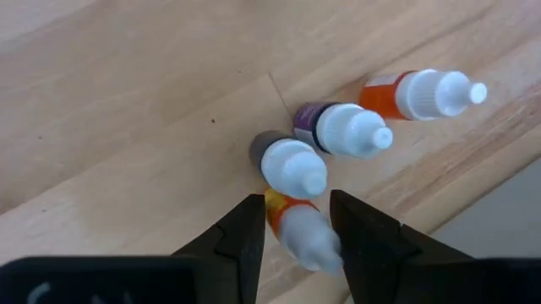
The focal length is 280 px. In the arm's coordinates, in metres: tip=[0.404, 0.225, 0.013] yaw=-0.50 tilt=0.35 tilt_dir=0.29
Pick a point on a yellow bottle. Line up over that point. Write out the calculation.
Yellow bottle: at (301, 230)
Going straight down, the gripper lands at: (298, 199)
Offset right in the image: about -0.008 m
Offset up in the image: about -0.003 m
Image right, in the arm's axes = (cos(yaw), sin(yaw)) = (cos(-0.50), sin(-0.50)) = (0.878, -0.479)
Image up, in the arm's axes = (-sin(yaw), cos(yaw)) = (0.479, 0.878)
Move = offset right * image right + offset up * image up = -0.008 * (0.878, -0.479) + (-0.003) * (0.479, 0.878) = (-0.008, 0.001) m
New position = tip + move = (0.404, 0.225) + (-0.008, 0.001) = (0.396, 0.226) m
Distance to move = sqrt((-0.008)^2 + 0.001^2) = 0.008 m
Lined up before the move (within 0.02 m)? 0.008 < 0.02, so yes
